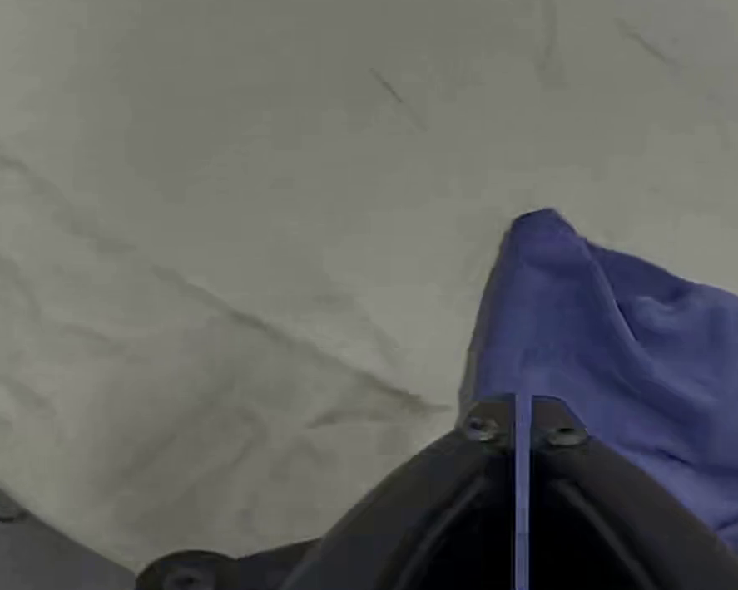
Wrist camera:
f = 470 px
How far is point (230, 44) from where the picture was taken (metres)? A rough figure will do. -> about 0.24 m
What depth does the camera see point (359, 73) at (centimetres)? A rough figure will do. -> about 25 cm
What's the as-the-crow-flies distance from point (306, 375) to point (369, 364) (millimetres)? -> about 30 mm
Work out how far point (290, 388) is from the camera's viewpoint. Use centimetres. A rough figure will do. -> about 22 cm
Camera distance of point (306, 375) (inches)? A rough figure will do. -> about 9 in
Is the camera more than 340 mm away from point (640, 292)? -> nope
